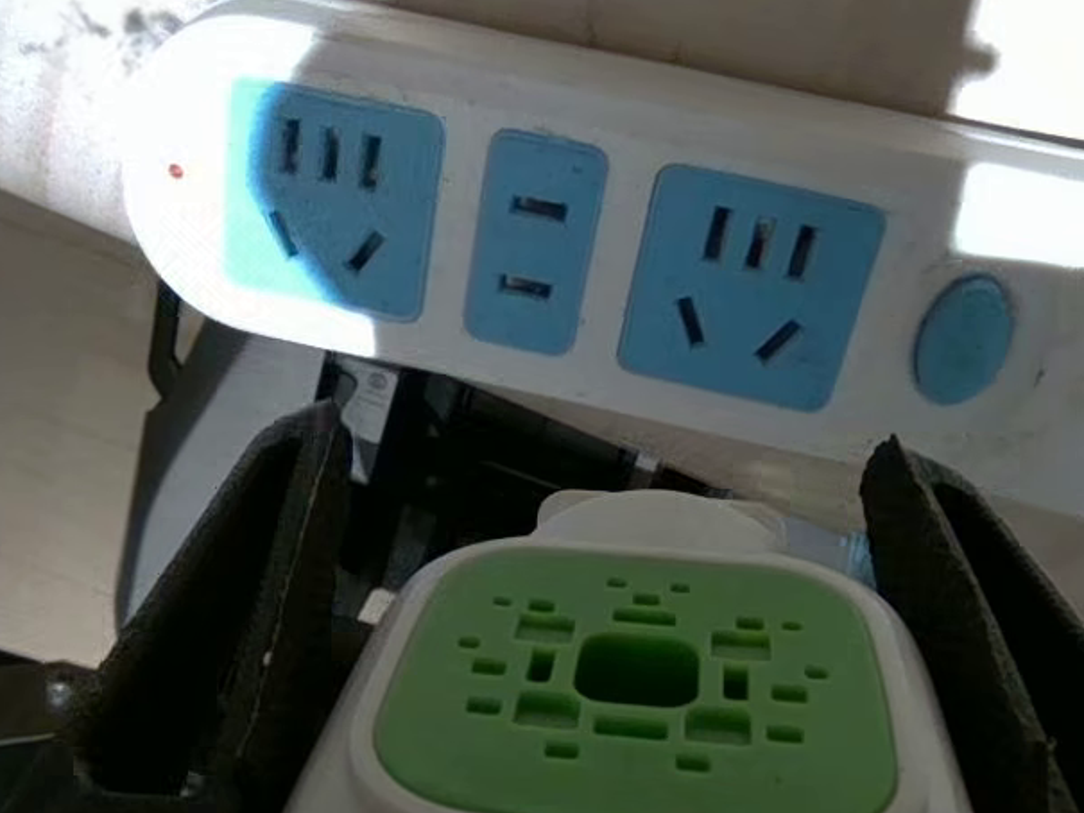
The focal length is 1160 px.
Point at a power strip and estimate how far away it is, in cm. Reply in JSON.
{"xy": [755, 264], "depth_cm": 19.2}
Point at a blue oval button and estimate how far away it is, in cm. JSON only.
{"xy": [970, 317], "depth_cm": 19.0}
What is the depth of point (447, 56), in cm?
19.0
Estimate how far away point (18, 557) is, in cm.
136.2
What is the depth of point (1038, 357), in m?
0.192
